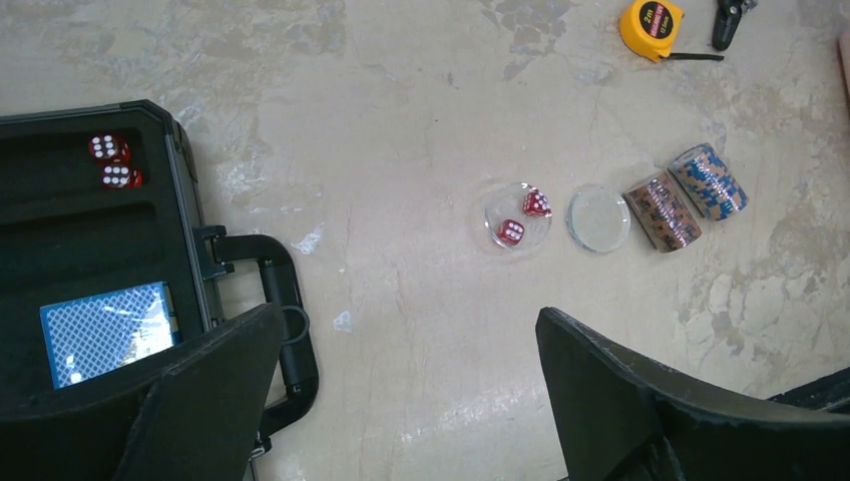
- measured fingertip distance to the yellow tape measure seen at <651, 20>: 43.6 centimeters.
- the dice seen at <511, 229> distance (gripper tips): 23.8 centimeters.
